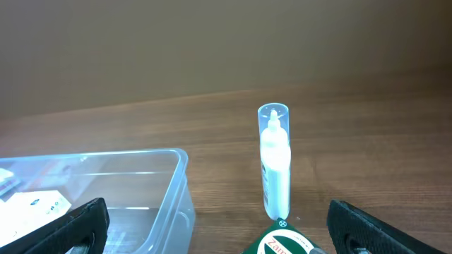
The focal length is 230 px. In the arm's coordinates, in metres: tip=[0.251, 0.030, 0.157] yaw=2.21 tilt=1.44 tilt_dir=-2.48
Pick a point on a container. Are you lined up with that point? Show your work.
Container: at (137, 178)
Where the gripper would land if lowered vertically: below the image
Gap right in the image ≈ -0.133 m
Gap up in the image ≈ 0.153 m
Image right, in the arm's axes = (cos(yaw), sin(yaw)) = (cos(2.21), sin(2.21)) = (-0.597, 0.803)
Image up, in the arm's axes = (-sin(yaw), cos(yaw)) = (-0.803, -0.597)
Move = gap right · image right + gap up · image up = -0.133 · (-0.597, 0.803) + 0.153 · (-0.803, -0.597) = (-0.043, -0.198) m
New position = tip + move = (0.251, 0.030) + (-0.043, -0.198) = (0.208, -0.168) m
Distance to move = √((-0.043)² + (-0.198)²) = 0.203 m
Lined up (within 0.02 m)? 0.203 ≥ 0.02, so no
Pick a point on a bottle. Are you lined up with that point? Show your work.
Bottle: at (273, 111)
Where the gripper would land if lowered vertically: below the image
Gap right in the image ≈ 0.042 m
Gap up in the image ≈ 0.125 m
Image right, in the arm's axes = (cos(yaw), sin(yaw)) = (cos(2.21), sin(2.21)) = (-0.597, 0.803)
Image up, in the arm's axes = (-sin(yaw), cos(yaw)) = (-0.803, -0.597)
Move = gap right · image right + gap up · image up = 0.042 · (-0.597, 0.803) + 0.125 · (-0.803, -0.597) = (-0.125, -0.041) m
New position = tip + move = (0.251, 0.030) + (-0.125, -0.041) = (0.126, -0.011) m
Distance to move = √((-0.125)² + (-0.041)²) = 0.132 m
Lined up (within 0.02 m)? 0.132 ≥ 0.02, so no
